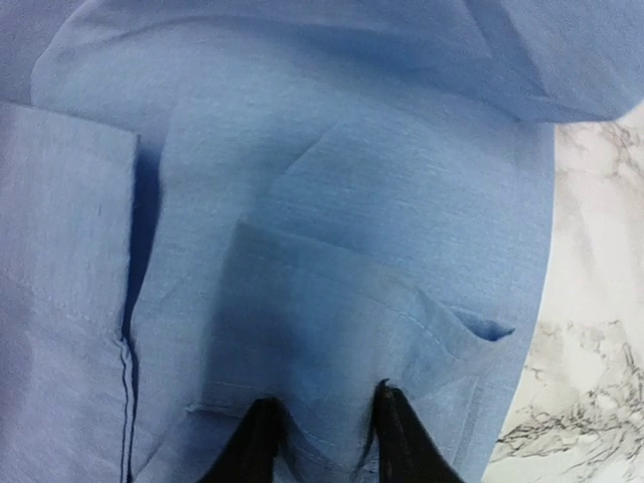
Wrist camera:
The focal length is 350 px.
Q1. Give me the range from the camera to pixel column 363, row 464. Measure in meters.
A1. 0.091 meters

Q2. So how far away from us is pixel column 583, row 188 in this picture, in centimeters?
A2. 11.5 centimeters

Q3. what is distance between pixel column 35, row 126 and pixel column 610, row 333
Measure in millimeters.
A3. 233 millimeters

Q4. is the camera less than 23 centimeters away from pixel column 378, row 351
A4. yep

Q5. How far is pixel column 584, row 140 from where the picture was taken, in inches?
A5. 4.6 inches

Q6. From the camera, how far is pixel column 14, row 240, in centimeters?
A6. 8.3 centimeters

